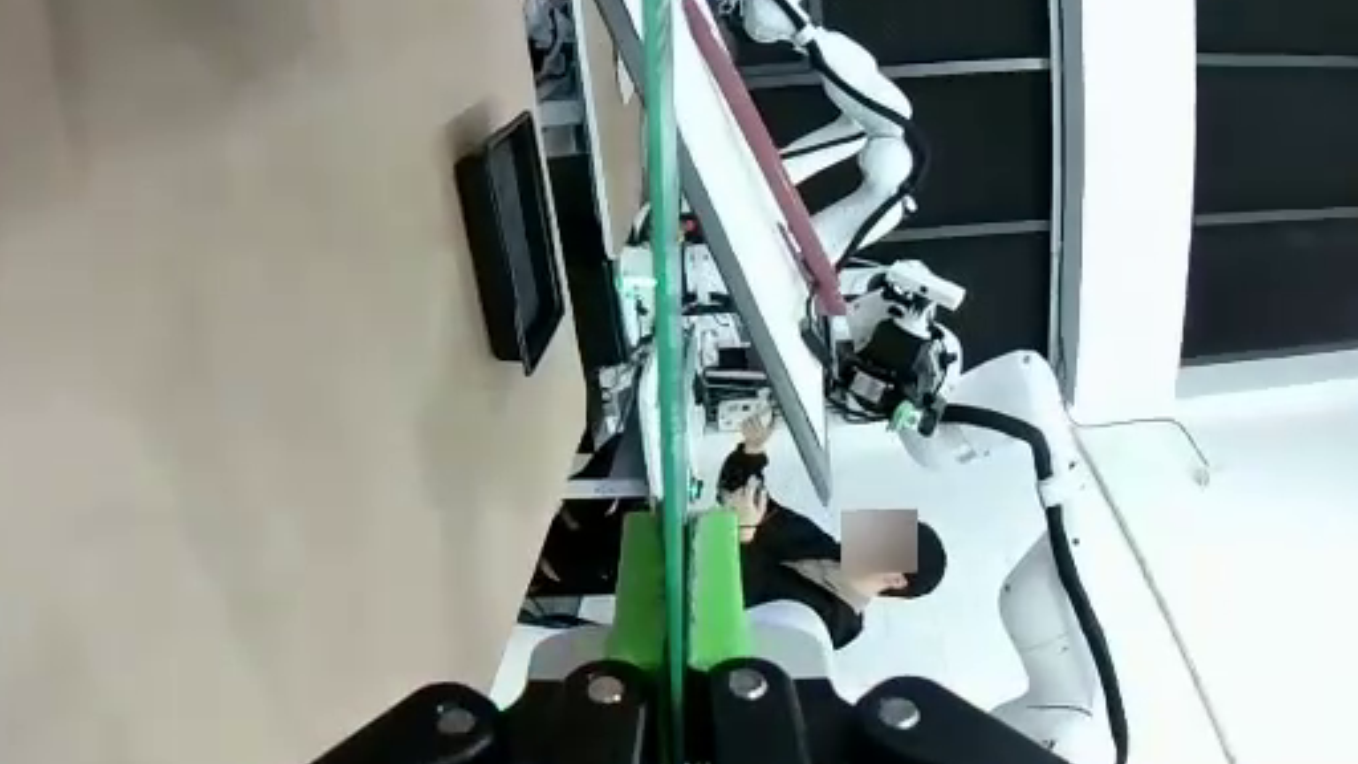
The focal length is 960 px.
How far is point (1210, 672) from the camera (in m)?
3.083
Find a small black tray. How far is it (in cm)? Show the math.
Pixel: (502, 176)
Edges: (492, 135), (537, 364)
Size in pixels = sqrt((537 - 492)^2 + (364 - 135)^2) = 233 px
Real size ≈ 18.4 cm
Distance from the camera = focal length * real size / size in pixels = 960 * 18.4 / 233 = 75.8 cm
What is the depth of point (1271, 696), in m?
2.888
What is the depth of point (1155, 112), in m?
4.207
